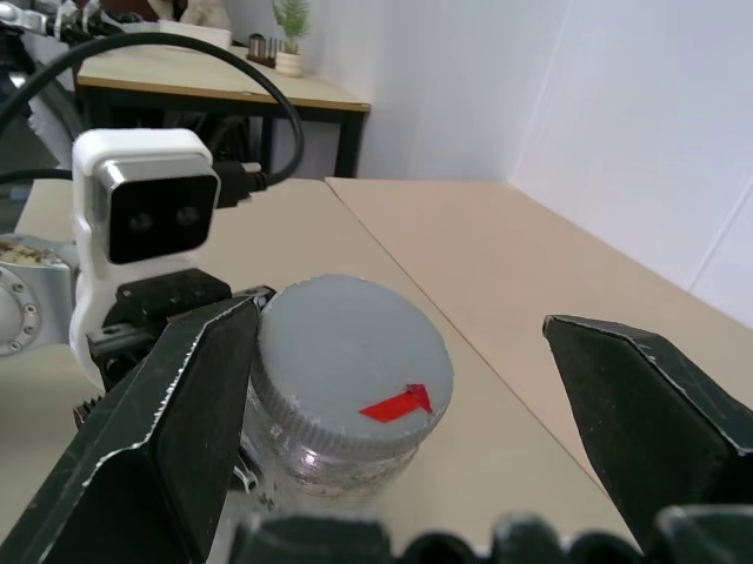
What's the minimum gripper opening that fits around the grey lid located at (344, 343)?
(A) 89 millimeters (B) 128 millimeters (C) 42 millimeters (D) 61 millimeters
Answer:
C
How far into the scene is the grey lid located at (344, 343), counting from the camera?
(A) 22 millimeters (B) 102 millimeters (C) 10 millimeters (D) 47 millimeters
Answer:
B
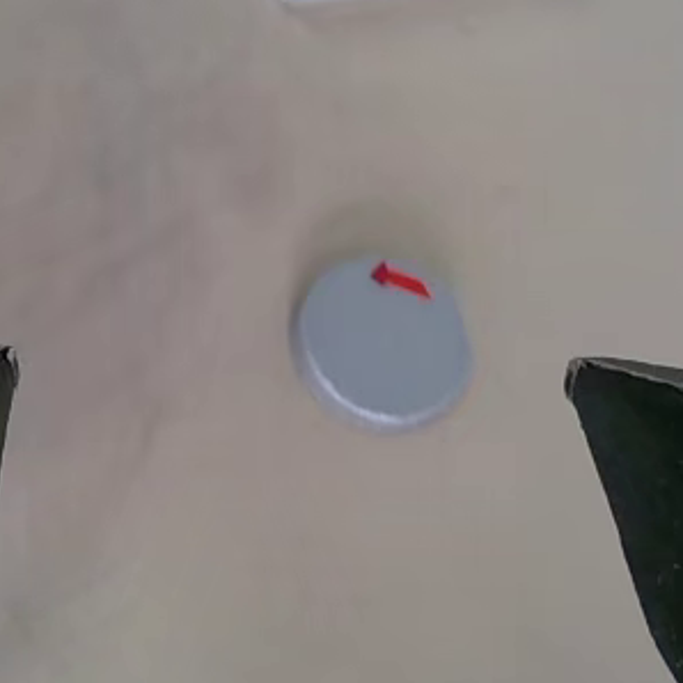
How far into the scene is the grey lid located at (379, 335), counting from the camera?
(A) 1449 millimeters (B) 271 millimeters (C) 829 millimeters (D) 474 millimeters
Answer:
B
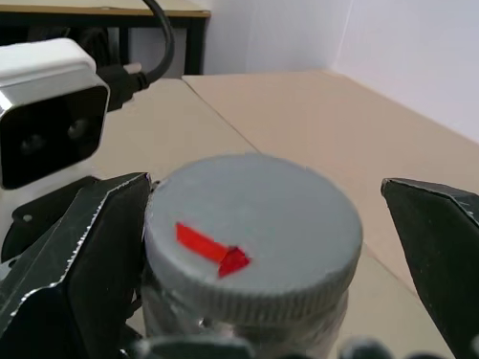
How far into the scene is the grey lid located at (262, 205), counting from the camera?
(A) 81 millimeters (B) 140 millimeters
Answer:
A
